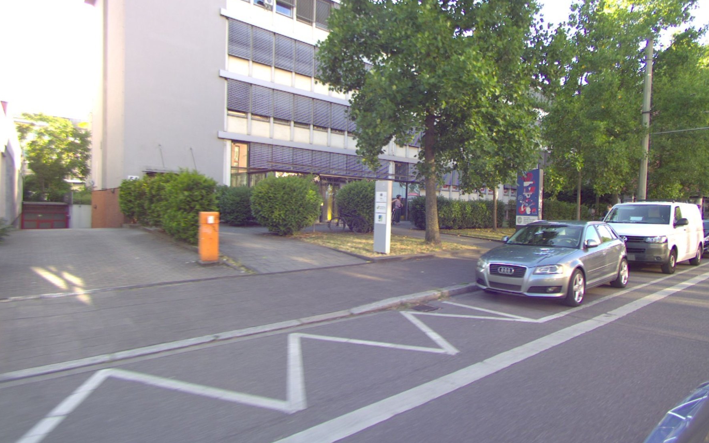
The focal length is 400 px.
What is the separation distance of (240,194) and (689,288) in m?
15.6

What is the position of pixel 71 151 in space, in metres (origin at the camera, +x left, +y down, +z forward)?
(29.65, -7.06, 42.14)

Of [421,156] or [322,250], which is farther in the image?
[421,156]

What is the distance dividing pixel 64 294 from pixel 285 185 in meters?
8.23

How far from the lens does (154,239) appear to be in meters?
13.0

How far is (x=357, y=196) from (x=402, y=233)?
2.42 meters

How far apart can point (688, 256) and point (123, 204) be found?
69.8ft

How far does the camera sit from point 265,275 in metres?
8.28

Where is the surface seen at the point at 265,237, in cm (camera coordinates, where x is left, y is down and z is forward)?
(301, 53, 1359)

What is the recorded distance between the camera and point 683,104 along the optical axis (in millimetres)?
20809

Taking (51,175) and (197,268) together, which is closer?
(197,268)

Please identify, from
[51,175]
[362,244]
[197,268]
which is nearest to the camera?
[197,268]

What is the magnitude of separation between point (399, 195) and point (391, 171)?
3.56m

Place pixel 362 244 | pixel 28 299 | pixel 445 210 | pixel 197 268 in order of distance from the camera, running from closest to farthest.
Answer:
1. pixel 28 299
2. pixel 197 268
3. pixel 362 244
4. pixel 445 210

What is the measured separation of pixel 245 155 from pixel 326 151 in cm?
563

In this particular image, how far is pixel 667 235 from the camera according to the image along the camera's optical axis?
408 inches

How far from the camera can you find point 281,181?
1381cm

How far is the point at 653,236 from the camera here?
10.5 metres

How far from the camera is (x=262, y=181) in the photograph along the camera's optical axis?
46.5 feet

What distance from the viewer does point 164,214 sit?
39.4 feet

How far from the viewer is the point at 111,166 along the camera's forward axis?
22.4 metres

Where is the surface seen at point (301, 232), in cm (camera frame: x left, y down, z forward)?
(209, 42, 1581)

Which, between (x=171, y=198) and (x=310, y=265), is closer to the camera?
(x=310, y=265)
